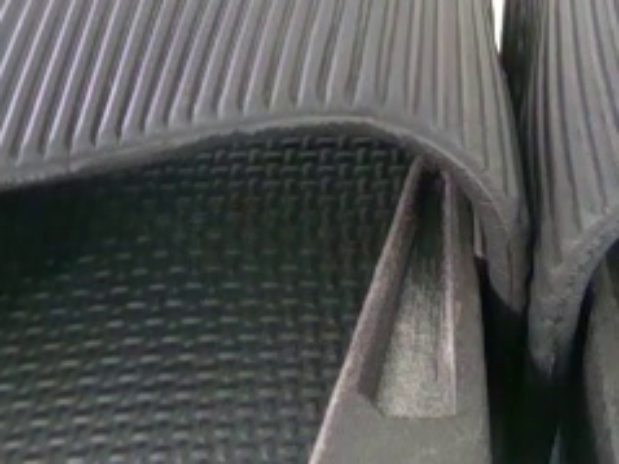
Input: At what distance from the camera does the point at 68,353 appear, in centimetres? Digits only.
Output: 11.5
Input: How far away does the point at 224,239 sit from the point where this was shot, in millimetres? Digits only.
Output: 119
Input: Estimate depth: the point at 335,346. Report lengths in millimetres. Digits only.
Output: 110
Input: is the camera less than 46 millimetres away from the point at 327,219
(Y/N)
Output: N
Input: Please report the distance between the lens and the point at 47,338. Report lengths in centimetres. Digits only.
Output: 11.6
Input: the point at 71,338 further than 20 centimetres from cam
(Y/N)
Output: N
